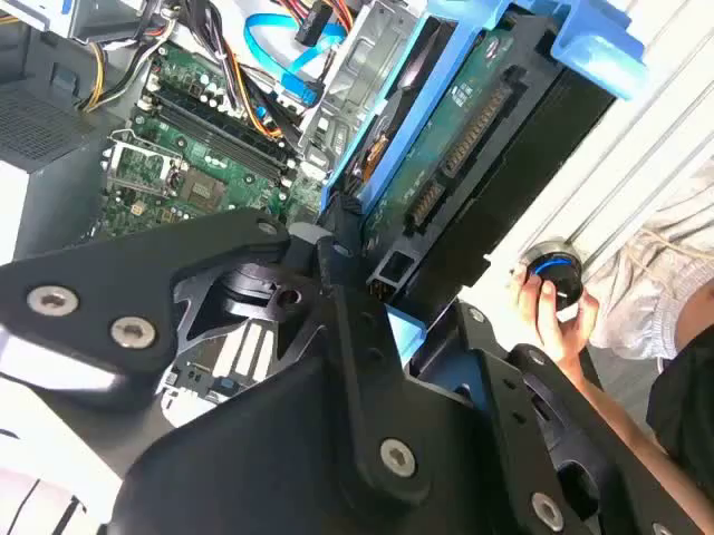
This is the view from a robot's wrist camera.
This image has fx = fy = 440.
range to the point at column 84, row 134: 39 cm.
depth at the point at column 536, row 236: 51 cm.
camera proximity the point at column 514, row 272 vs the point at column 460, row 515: The point at column 460, row 515.
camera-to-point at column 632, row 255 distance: 69 cm.
